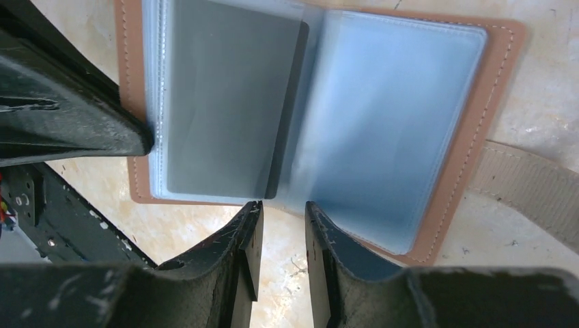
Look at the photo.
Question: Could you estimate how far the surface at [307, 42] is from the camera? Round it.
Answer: 0.13 m

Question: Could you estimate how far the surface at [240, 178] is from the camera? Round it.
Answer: 0.15 m

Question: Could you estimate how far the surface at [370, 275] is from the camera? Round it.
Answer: 0.06 m

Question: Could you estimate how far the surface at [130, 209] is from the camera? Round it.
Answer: 0.24 m

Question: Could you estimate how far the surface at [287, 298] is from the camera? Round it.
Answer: 0.18 m

